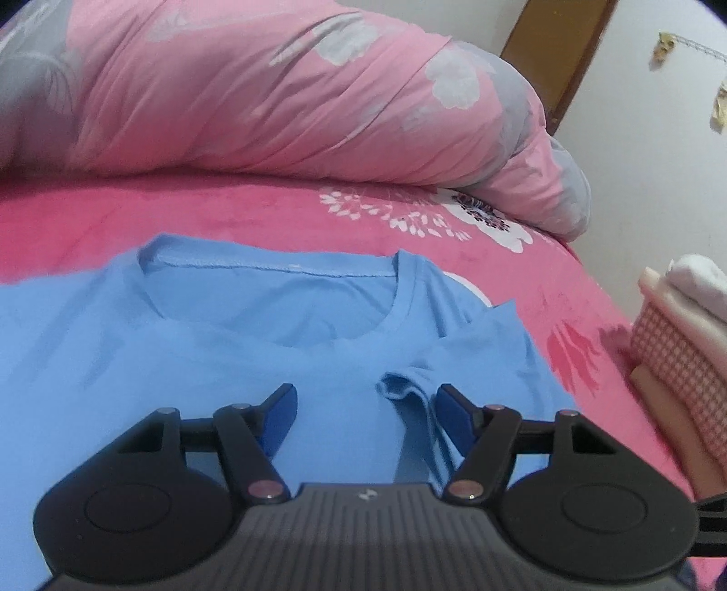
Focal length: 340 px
What is the true 3D distance from the light blue T-shirt at <136, 345> to the pink floral sheet at <500, 254>? [centimeters] Return JSON.
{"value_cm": 42.4}
Is the pink floral sheet at <500, 254> nearer to the point the photo was taken from than the spot at <480, 366>? Return JSON.
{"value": false}
Which one is more in the foreground, the light blue T-shirt at <136, 345> or the chest at <408, 396>? Return JSON.
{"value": "light blue T-shirt"}
Estimate the camera's range to the brown door at <558, 50>. [centimeters] Return JSON.
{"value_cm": 132.9}
